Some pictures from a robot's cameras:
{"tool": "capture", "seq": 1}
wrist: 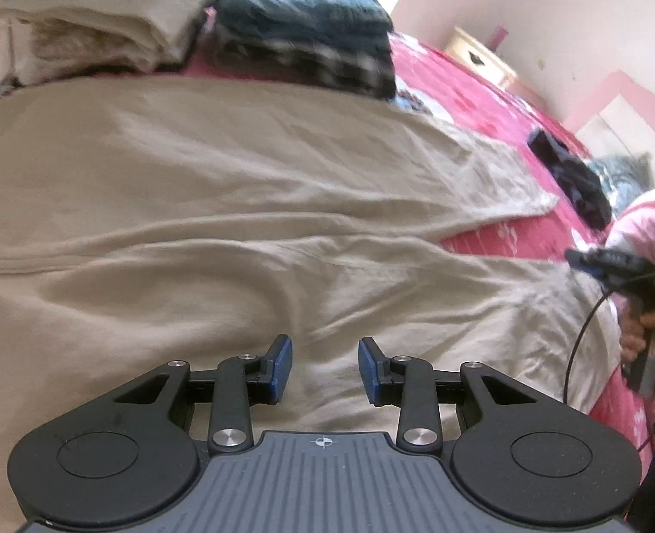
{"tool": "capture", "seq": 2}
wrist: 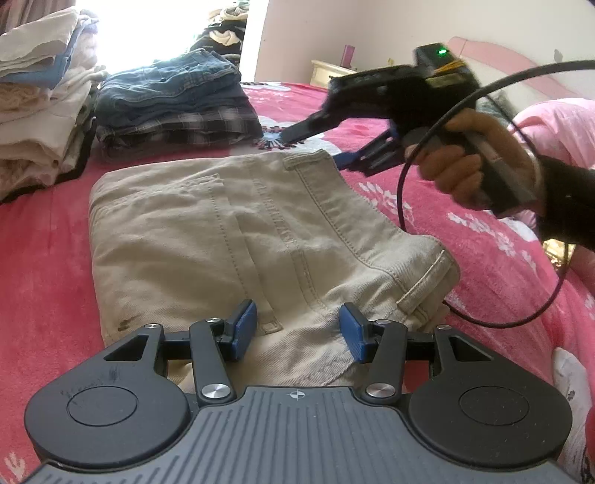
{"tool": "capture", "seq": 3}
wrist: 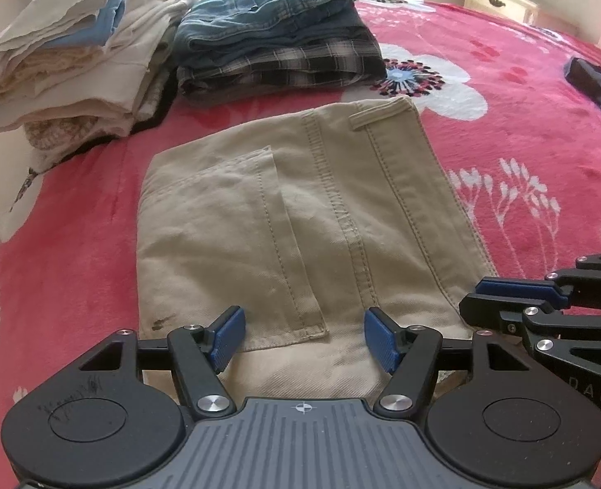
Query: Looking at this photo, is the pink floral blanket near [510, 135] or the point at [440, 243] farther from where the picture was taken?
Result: The pink floral blanket near [510, 135] is farther.
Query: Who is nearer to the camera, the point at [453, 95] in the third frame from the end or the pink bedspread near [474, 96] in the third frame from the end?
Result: The point at [453, 95] in the third frame from the end is closer to the camera.
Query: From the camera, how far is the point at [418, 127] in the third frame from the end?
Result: Maybe 37.2 centimeters.
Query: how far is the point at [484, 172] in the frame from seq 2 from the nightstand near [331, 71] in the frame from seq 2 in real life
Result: Roughly 171.2 centimeters.
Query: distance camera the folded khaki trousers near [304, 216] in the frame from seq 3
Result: About 17.6 centimeters.
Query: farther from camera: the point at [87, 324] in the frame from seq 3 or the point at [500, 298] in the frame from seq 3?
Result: The farther one is the point at [87, 324] in the frame from seq 3.
